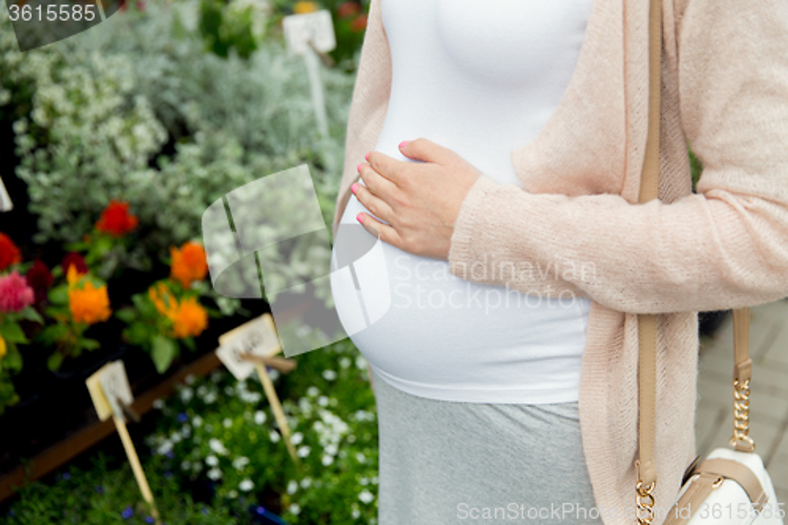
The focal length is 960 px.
Prompt: I'm wondering whether the plant label stake near <259, 357> is less wide than 0.2 metres.
Response: Yes

Prompt: Looking at this photo, what's the depth of the plant label stake near <259, 357>? Tell me briefly.
Response: It's roughly 1.33 metres from the lens.

